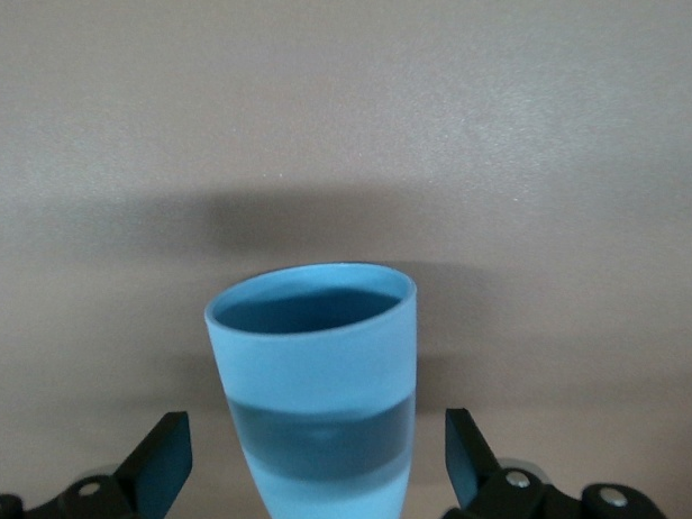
depth of the point at <665, 73>: 16.5 centimetres
measured depth of the point at <273, 245>: 18.7 centimetres
the cup @ <317, 361> depth from viewpoint: 13.1 centimetres
the point at <577, 497> range from camera: 20.0 centimetres
